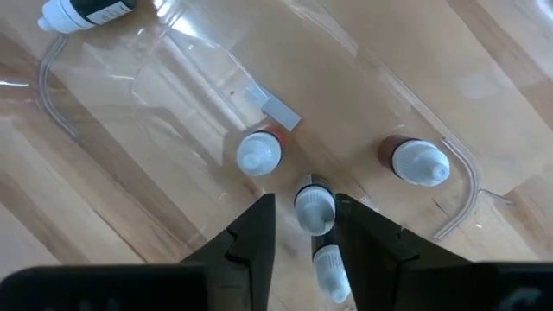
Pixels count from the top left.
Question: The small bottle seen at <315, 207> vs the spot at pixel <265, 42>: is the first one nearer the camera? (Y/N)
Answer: Y.

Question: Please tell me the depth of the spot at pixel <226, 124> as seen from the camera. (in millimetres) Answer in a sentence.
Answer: Along the camera's viewing axis, the spot at pixel <226, 124> is 153 mm out.

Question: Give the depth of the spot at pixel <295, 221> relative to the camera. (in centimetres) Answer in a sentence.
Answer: Relative to the camera, the spot at pixel <295, 221> sits at a depth of 15.8 cm.

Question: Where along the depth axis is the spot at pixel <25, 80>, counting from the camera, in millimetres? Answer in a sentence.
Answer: In camera coordinates, the spot at pixel <25, 80> has a depth of 162 mm.

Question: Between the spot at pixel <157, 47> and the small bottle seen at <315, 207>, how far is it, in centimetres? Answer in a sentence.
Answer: Measured point to point, the small bottle seen at <315, 207> and the spot at pixel <157, 47> are 12.0 cm apart.

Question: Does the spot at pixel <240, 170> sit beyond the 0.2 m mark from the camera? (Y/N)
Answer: N.

